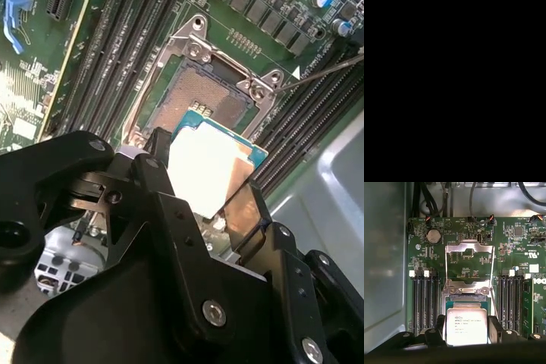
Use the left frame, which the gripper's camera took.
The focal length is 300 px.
What distance is the cpu at pixel (206, 170) from the camera at? Give it in centimeters.
Answer: Around 14.6 cm
Estimate the distance from the camera to the spot at (1, 124). Give it in centimeters.
Answer: Around 20.4 cm
From this vantage point, how far off is the spot at (95, 263)? Give it in centimeters.
Answer: Around 30.7 cm
Find the distance between the spot at (361, 28) and the camera. Give it in centimeters.
Answer: Around 16.1 cm
Tell me the distance from the viewpoint to the spot at (119, 212). Give it in centimeters.
Answer: Around 11.0 cm
I'd like the distance from the camera to the spot at (208, 40). Give it in centimeters.
Answer: Around 17.0 cm
